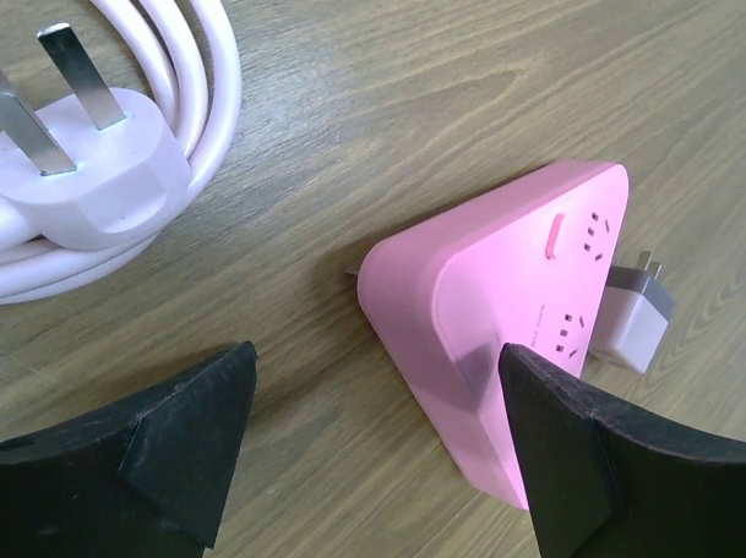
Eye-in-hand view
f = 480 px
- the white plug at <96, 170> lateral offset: left 55 millimetres
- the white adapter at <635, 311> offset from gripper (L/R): right 123 millimetres
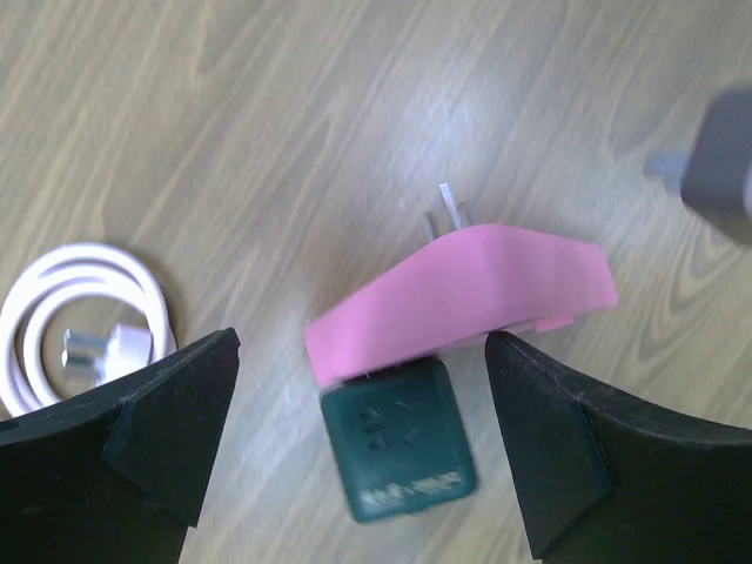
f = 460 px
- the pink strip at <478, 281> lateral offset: right 34 millimetres
